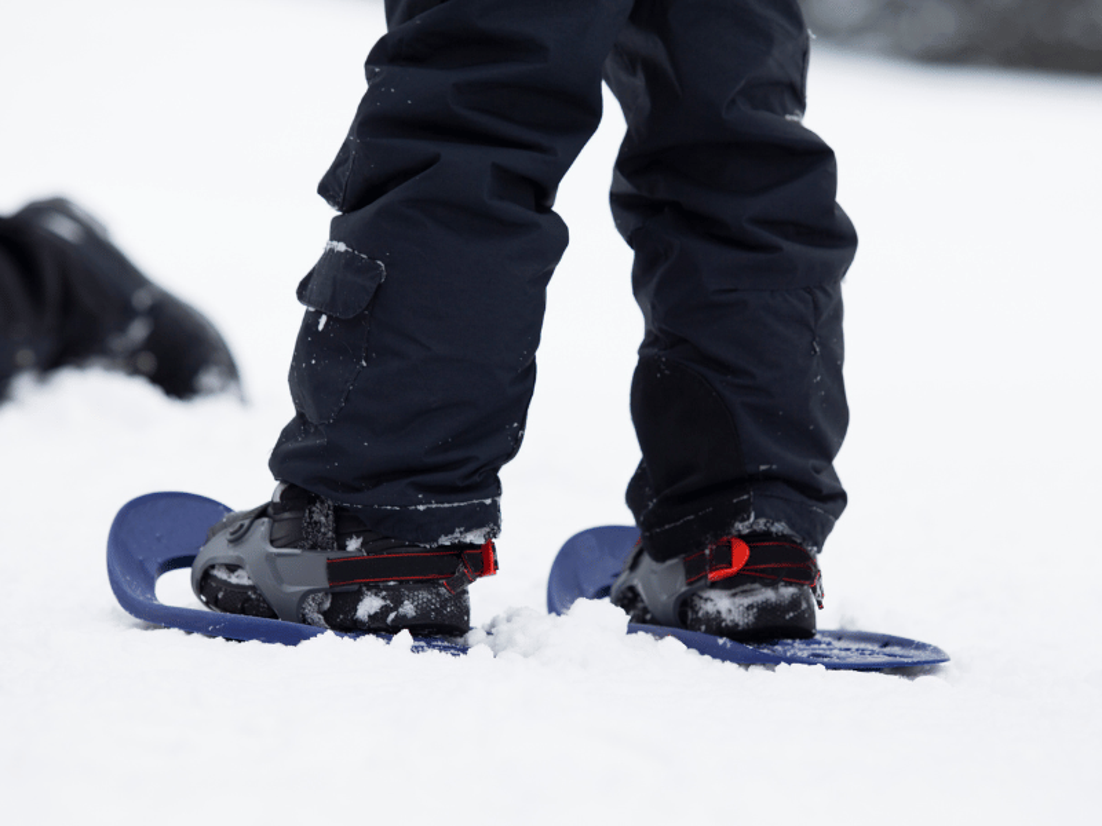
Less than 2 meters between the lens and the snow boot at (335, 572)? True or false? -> True.
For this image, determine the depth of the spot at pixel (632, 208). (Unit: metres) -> ~1.55 meters.
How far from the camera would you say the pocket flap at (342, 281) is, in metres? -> ~1.32 meters.
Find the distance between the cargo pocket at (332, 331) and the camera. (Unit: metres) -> ~1.33 meters.
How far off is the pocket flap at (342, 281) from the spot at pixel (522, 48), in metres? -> ~0.28 meters.
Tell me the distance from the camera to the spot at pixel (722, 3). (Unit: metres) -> ~1.44 meters.
